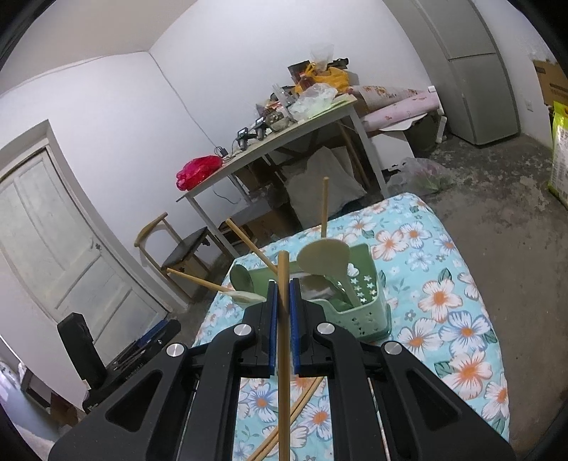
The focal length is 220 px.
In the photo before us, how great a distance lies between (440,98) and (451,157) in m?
0.616

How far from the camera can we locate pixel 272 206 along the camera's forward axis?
1424mm

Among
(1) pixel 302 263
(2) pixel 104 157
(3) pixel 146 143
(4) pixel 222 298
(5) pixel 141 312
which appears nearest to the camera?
(1) pixel 302 263

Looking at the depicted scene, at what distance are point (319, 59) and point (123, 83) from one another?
2.000 m

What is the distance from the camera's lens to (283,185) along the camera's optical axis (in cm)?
163.0

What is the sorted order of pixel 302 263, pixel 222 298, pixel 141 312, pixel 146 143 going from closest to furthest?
pixel 302 263 < pixel 222 298 < pixel 141 312 < pixel 146 143

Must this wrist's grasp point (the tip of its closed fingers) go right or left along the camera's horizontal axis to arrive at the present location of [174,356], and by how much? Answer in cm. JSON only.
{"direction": "left", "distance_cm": 3.8}

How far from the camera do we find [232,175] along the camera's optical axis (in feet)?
5.771

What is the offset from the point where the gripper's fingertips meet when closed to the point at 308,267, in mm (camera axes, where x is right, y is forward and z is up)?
(28, 104, 1)

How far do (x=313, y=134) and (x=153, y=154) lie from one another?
1.488 metres

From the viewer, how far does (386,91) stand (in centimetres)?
145.6

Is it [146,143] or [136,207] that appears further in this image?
[146,143]

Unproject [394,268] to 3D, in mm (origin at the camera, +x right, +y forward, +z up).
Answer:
(185, 321, -56)

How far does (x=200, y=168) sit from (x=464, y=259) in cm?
145.1

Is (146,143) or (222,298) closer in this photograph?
(222,298)

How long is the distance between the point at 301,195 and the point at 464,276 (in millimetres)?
1291

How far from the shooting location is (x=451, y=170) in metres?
1.156

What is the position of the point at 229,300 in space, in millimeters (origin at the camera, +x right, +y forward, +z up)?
(-130, 516, -165)

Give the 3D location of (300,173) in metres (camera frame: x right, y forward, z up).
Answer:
(0.128, 1.460, 0.415)

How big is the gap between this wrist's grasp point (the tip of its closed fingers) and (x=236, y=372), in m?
0.070

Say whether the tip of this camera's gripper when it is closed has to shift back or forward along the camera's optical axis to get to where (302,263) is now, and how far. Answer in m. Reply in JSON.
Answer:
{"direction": "forward", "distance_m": 0.101}

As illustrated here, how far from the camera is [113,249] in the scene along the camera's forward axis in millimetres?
1375

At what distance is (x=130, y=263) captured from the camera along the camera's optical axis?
141.7cm

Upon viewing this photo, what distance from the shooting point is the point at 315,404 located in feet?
0.725

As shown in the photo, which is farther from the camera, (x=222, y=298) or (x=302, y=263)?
(x=222, y=298)

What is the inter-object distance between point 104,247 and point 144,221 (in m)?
0.437

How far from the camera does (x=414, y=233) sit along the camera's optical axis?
1.156 ft
